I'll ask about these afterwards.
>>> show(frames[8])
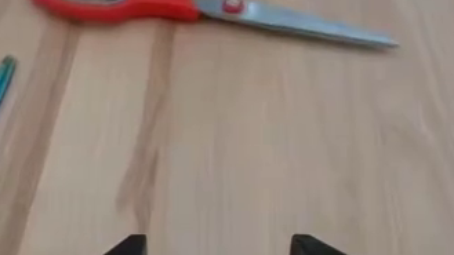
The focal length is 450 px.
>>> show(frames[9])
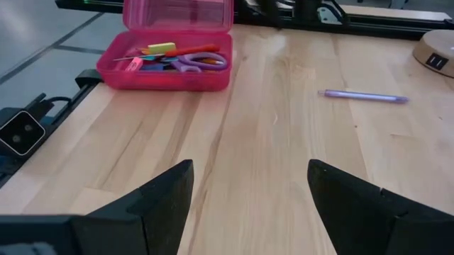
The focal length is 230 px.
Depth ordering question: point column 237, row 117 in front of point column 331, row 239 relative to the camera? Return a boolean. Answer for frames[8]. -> false
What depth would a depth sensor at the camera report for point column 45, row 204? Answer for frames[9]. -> 24.8 centimeters
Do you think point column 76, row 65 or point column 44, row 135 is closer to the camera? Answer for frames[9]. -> point column 44, row 135
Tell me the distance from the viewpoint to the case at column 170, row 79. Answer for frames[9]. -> 36.0 centimeters
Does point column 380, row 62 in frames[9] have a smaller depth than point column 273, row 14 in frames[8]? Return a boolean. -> false
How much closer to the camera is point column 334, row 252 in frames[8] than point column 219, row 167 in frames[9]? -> 18.8 centimeters
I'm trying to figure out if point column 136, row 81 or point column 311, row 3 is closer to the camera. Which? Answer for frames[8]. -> point column 136, row 81
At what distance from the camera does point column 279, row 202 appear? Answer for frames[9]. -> 25.3 centimeters
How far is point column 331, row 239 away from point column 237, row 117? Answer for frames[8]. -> 6.5 centimeters
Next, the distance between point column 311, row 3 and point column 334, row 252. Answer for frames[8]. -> 17.7 centimeters
